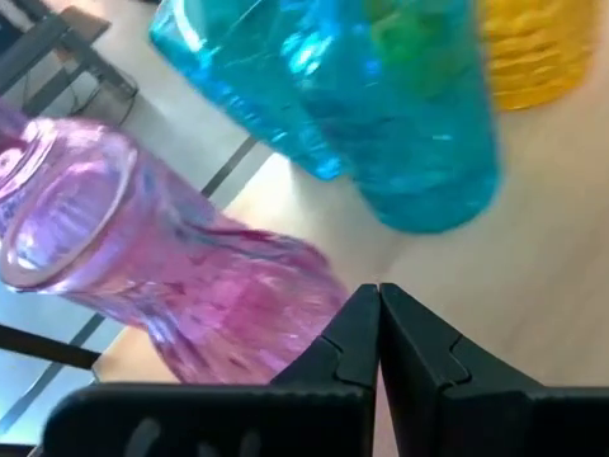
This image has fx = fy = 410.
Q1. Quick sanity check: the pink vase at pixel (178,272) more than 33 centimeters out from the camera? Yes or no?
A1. No

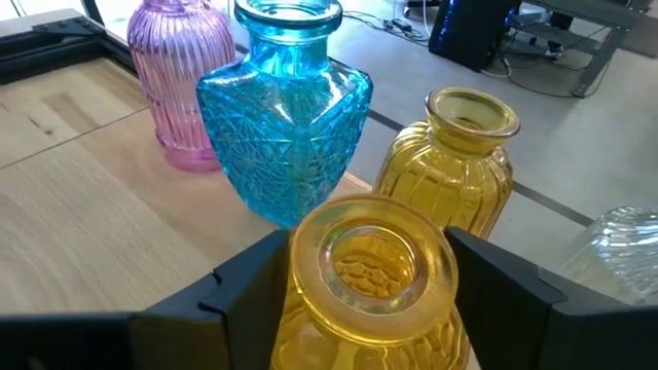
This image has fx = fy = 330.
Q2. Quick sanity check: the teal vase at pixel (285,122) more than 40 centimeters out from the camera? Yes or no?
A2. No

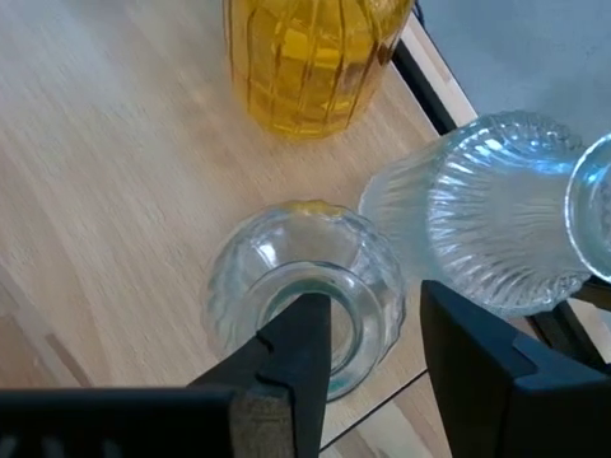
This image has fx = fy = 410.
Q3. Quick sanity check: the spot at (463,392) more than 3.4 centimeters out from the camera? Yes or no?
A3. Yes

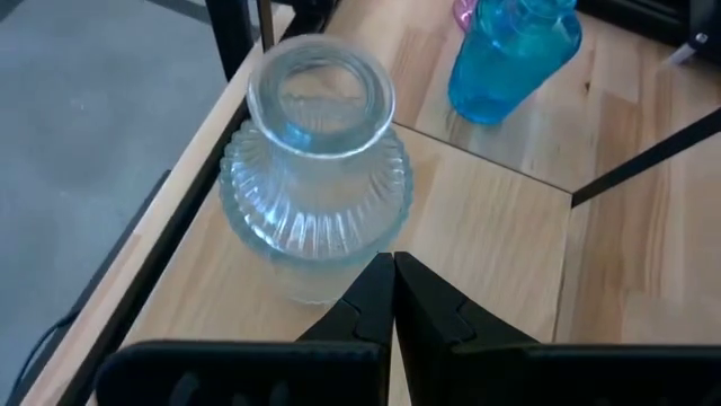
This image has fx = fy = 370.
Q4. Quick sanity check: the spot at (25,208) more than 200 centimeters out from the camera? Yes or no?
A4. No

